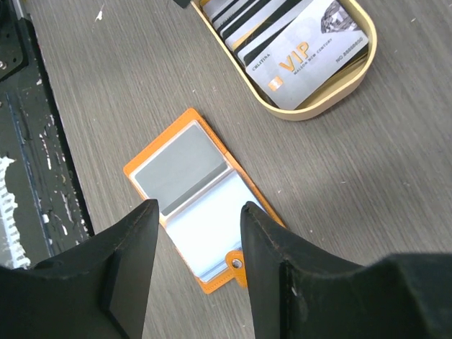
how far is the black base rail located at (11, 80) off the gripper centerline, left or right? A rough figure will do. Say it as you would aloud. Twenty-six centimetres to the left.
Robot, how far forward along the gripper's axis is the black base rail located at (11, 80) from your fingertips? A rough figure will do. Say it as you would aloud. Twenty-nine centimetres.
